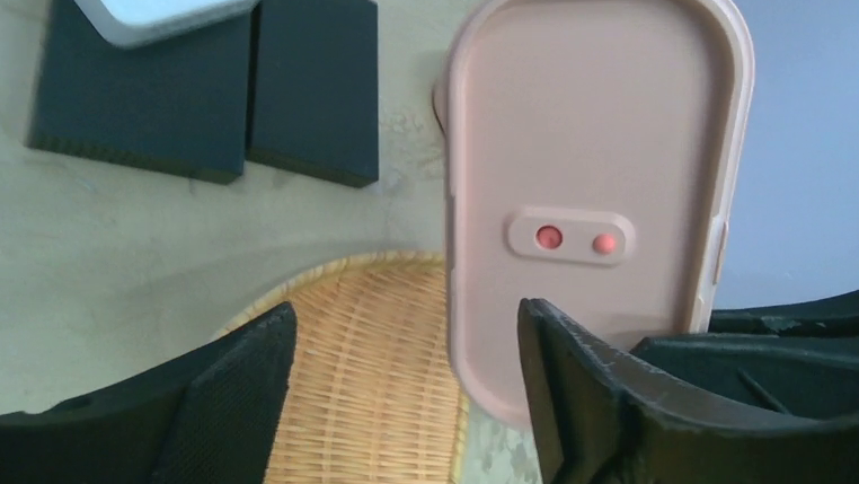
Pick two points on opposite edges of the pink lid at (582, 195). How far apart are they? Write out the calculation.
True span: about 10.0 cm
Opposite edges: (447, 204), (735, 186)
Span in pixels = sqrt((735 - 447)^2 + (204 - 186)^2) = 289 px
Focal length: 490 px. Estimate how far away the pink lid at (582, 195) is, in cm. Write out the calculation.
Depth = focal length * true span / span in pixels = 490 * 10.0 / 289 = 17.0 cm
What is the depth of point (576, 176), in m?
0.176
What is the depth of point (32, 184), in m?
0.235
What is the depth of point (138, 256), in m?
0.261
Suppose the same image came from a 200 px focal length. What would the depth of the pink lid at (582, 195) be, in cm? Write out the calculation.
Depth = focal length * true span / span in pixels = 200 * 10.0 / 289 = 6.9 cm
